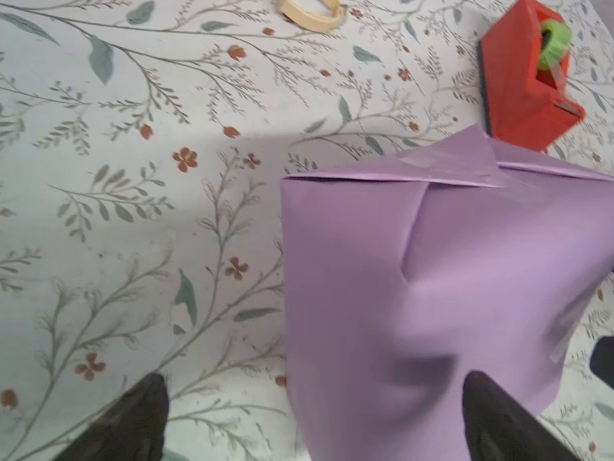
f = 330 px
> Tell me how far into the scene point (x=82, y=314) sits, measured from the camera. Report lengths in centimeters. Format: JSON
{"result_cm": 18.7}
> Which is nearest the camera out of point (x=142, y=442) and point (x=63, y=388)? Format: JSON
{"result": "point (x=142, y=442)"}
> Estimate the distance from the camera to point (x=557, y=271). Report lengths in centimeters. Format: JSON
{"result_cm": 11.3}
> Point (x=249, y=332) closer than point (x=404, y=52)? Format: JSON
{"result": true}
> Let me know the depth of point (x=131, y=377). Report lengths in centimeters. Format: JSON
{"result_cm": 18.6}
> Give the 3D distance separating point (x=63, y=388) and point (x=142, y=442). Report lengths in centimeters. Format: JSON
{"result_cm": 12.4}
